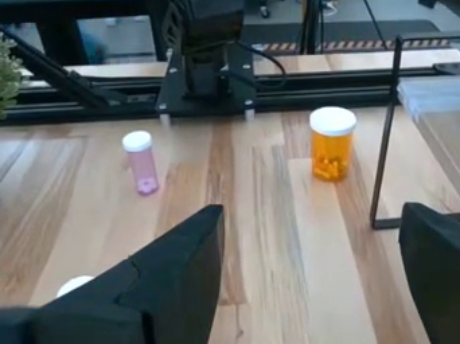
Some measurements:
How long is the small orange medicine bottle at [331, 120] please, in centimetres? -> 8cm
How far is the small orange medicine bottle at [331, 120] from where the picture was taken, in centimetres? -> 43cm
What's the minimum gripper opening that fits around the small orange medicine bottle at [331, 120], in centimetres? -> 4cm
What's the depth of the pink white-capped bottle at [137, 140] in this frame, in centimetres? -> 42cm
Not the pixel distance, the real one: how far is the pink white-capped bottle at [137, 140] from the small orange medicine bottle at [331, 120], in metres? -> 0.19m
